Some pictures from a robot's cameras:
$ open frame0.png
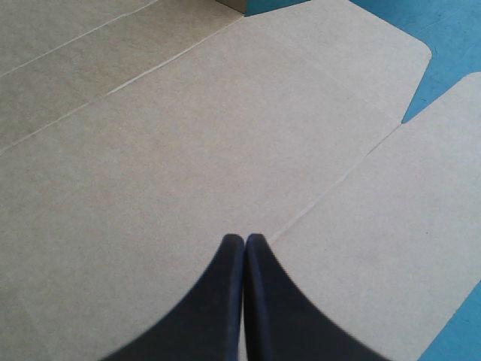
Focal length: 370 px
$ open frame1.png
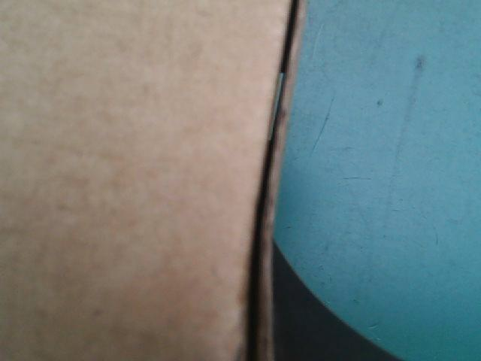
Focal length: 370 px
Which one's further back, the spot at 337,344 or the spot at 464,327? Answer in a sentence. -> Measured from the camera, the farther of the spot at 337,344 and the spot at 464,327 is the spot at 464,327.
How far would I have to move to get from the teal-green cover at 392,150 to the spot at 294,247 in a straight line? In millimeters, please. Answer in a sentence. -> The teal-green cover at 392,150 and the spot at 294,247 are 95 millimetres apart.
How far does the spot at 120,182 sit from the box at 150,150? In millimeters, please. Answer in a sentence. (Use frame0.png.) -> The distance from the box at 150,150 to the spot at 120,182 is 33 millimetres.
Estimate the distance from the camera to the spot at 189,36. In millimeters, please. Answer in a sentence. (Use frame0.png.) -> Relative to the camera, the spot at 189,36 sits at a depth of 356 millimetres.
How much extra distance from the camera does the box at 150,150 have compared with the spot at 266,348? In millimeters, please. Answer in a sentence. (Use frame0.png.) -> From the viewpoint, the box at 150,150 is farther than the spot at 266,348 by approximately 219 millimetres.
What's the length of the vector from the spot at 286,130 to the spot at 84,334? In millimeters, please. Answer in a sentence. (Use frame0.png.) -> The Euclidean distance from the spot at 286,130 to the spot at 84,334 measures 191 millimetres.
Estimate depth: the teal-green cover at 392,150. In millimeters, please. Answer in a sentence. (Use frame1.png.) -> The teal-green cover at 392,150 sits 256 millimetres from the camera.
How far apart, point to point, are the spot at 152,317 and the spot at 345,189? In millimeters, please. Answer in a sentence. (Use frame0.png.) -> Measured in 3D, the distance from the spot at 152,317 to the spot at 345,189 is 149 millimetres.
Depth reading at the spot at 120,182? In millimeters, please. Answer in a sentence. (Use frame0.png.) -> Measured from the camera, the spot at 120,182 is 266 millimetres away.
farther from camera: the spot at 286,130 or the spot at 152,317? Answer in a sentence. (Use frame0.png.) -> Of the two, the spot at 286,130 and the spot at 152,317, the farther is the spot at 286,130.
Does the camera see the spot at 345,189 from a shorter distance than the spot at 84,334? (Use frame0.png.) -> no
